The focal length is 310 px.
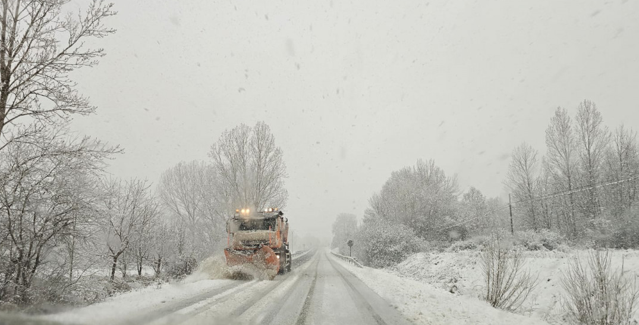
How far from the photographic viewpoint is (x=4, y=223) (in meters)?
6.17

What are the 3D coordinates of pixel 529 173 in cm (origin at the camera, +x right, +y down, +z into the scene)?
(2226, 118, 3242)

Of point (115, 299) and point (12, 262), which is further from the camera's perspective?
point (115, 299)

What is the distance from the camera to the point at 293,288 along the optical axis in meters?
10.5

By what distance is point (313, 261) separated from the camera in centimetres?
3266

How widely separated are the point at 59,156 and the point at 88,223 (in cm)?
160

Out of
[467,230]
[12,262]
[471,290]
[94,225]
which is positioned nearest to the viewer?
[12,262]

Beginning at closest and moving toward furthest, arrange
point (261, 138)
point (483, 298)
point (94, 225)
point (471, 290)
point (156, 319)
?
point (156, 319) → point (94, 225) → point (483, 298) → point (471, 290) → point (261, 138)

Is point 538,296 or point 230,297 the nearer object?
point 230,297

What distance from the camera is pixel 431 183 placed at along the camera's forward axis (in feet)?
119

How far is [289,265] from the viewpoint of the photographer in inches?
697

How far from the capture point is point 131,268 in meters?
16.0

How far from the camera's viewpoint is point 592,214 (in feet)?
78.3

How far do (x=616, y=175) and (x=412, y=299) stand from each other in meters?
27.4

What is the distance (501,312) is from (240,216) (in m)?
11.0

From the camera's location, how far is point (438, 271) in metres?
16.7

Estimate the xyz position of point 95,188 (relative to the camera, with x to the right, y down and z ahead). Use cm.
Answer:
(-559, 65, 798)

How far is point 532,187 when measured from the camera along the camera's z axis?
3210cm

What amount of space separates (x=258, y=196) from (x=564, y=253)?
19.8 metres

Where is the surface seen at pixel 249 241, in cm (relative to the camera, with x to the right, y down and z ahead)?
(-306, 351, 1383)

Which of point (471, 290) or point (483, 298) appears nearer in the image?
point (483, 298)

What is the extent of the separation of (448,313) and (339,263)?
2260 centimetres

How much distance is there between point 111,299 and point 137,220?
5.64 m
